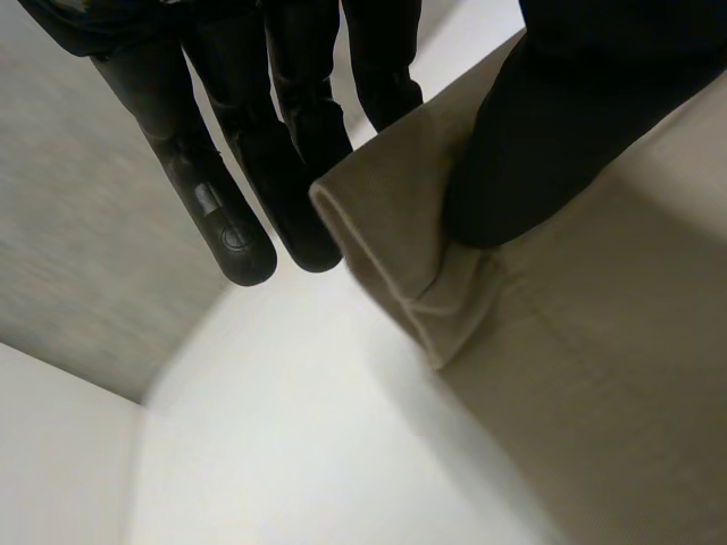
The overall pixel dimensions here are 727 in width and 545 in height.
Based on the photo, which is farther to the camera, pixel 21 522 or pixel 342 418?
pixel 21 522

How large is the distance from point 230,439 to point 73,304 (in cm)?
39.1

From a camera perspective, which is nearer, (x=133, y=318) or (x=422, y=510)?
(x=422, y=510)

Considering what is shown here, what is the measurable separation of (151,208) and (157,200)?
0.014m

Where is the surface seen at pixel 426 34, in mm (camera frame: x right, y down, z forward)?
(99, -386, 707)

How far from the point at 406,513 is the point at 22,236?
63.0 cm

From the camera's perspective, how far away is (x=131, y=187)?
623 mm

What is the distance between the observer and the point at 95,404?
634 millimetres

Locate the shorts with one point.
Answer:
(591, 353)

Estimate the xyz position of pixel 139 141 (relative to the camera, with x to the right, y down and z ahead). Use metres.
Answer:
(-0.310, -0.186, 0.609)

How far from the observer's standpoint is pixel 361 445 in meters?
0.279

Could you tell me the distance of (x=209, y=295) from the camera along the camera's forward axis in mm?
709

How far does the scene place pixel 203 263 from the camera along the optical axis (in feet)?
2.267

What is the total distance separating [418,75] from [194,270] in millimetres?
445

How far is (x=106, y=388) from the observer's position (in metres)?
0.691

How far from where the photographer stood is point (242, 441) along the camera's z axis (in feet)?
1.297

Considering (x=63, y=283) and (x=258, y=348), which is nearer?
(x=258, y=348)

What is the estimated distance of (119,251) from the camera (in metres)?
0.642
